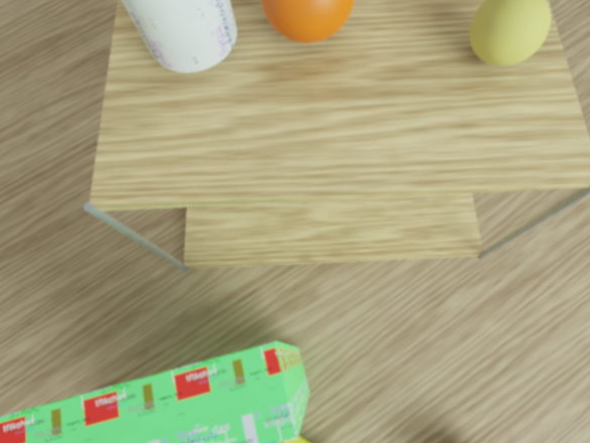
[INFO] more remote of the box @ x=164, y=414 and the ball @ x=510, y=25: ball
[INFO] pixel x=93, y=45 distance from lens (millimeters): 723
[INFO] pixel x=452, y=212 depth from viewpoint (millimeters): 576
